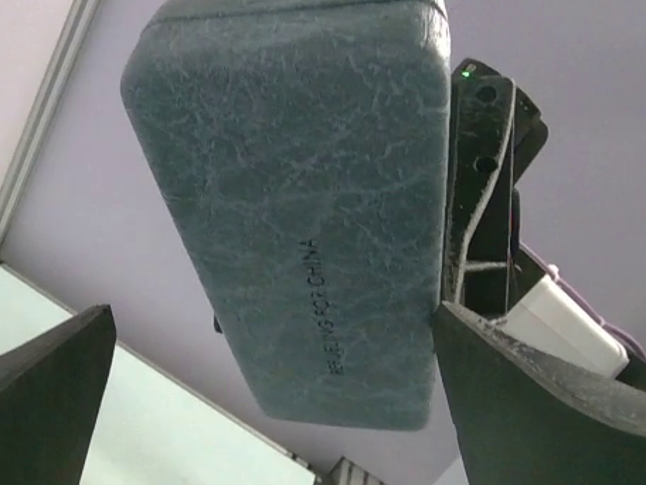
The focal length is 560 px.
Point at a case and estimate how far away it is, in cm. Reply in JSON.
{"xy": [293, 204], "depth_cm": 12.8}
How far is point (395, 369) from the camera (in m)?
0.173
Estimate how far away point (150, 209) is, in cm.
92.5
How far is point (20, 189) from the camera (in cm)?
95.8
